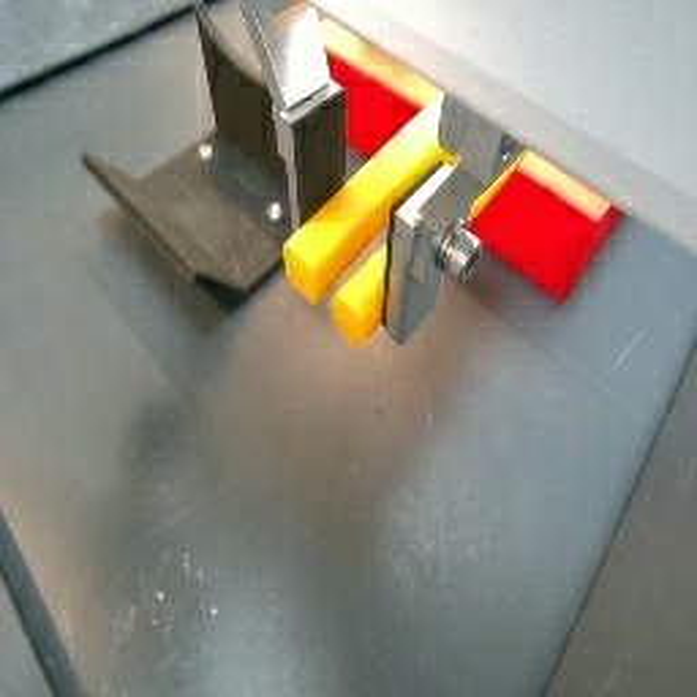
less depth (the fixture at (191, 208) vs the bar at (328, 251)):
the bar
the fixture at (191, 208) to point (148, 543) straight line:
16.8 cm
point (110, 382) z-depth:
23.0 cm
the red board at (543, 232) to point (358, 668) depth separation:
7.6 cm
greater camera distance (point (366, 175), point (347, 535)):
point (347, 535)
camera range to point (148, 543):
18.9 cm
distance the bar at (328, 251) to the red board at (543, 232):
16.0 cm
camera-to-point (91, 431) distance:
21.6 cm
